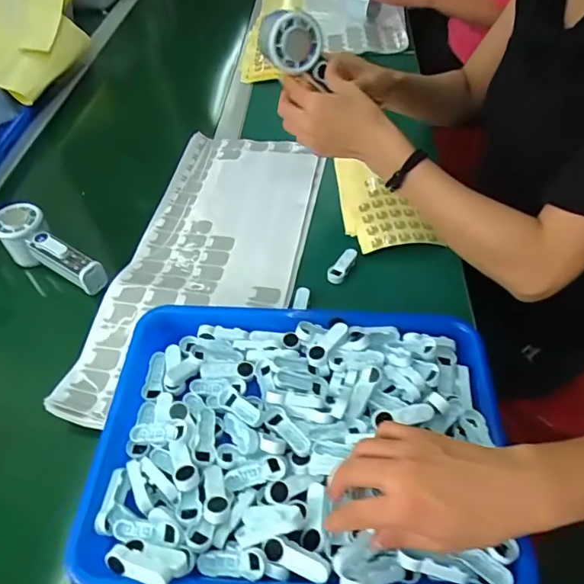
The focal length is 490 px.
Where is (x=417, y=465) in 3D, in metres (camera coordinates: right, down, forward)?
(0.081, 0.113, 0.317)

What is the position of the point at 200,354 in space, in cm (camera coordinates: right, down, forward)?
(-8.7, 6.0, 46.3)

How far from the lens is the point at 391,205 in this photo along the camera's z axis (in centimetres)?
60.3

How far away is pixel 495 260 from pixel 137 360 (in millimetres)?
354

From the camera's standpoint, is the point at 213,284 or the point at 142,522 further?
the point at 213,284

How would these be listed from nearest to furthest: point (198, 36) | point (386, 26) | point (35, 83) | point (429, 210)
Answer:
1. point (429, 210)
2. point (35, 83)
3. point (386, 26)
4. point (198, 36)

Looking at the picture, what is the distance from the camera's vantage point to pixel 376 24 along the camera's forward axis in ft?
3.086

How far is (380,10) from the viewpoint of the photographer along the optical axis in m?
0.900

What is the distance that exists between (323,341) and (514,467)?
0.665 feet

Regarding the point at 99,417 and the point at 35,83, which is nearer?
the point at 99,417

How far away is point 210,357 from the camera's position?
17.99 inches

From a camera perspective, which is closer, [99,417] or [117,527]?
[117,527]

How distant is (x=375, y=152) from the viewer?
1.585ft

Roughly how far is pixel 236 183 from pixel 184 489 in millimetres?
409

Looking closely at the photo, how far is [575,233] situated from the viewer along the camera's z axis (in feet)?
1.411

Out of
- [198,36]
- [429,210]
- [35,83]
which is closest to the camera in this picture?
[429,210]

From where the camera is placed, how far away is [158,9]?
122.7 centimetres

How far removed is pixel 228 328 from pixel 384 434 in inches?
7.54

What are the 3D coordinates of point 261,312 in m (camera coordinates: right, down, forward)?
(-0.031, 0.020, 0.481)

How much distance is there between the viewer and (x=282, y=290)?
54.5 centimetres

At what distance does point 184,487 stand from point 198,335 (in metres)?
0.148

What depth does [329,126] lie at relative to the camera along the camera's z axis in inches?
19.01

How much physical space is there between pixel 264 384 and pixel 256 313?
0.072 m
